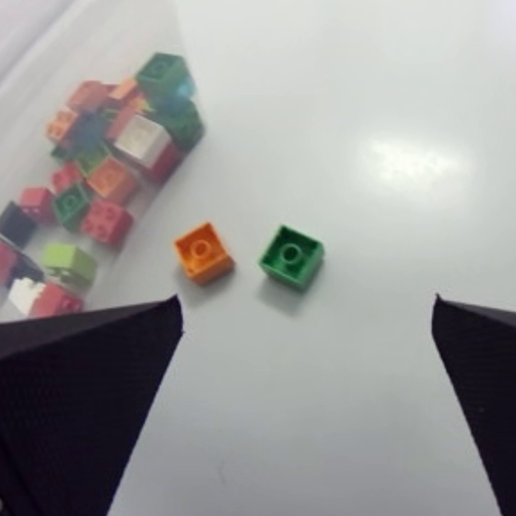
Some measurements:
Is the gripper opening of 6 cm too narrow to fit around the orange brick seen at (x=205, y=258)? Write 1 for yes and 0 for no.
0
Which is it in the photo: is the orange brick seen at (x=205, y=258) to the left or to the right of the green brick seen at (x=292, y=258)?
left
